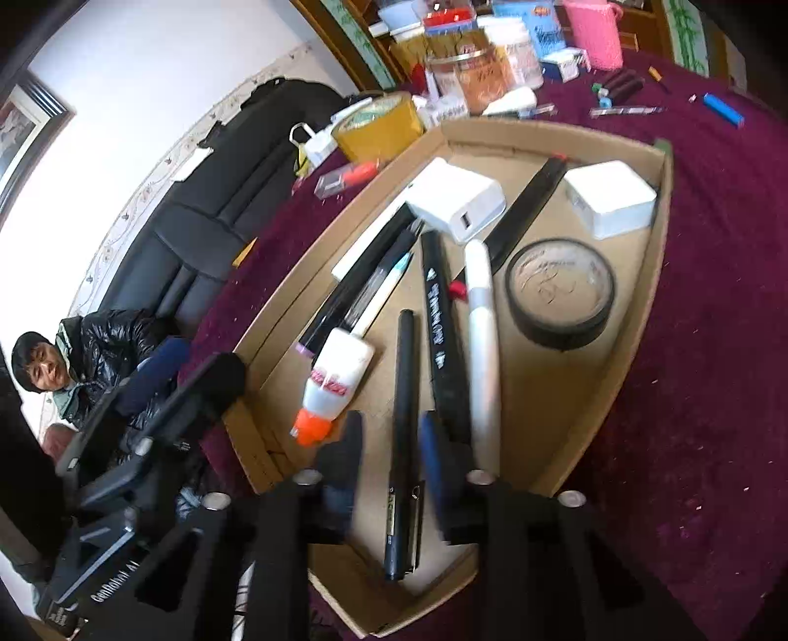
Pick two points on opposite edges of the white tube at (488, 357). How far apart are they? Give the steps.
True size ≈ 1.4 cm
Endpoints: (468, 357), (499, 357)
Size in pixels = 499 - 468 = 31 px
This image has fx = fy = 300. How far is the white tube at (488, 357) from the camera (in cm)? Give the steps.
Distance = focal length * true size / size in pixels = 300 * 1.4 / 31 = 13.5 cm
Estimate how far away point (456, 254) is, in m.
0.188
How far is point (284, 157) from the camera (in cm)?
101.2
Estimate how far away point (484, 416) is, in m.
0.122
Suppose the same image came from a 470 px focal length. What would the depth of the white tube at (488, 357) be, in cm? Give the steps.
Distance = focal length * true size / size in pixels = 470 * 1.4 / 31 = 21.2 cm
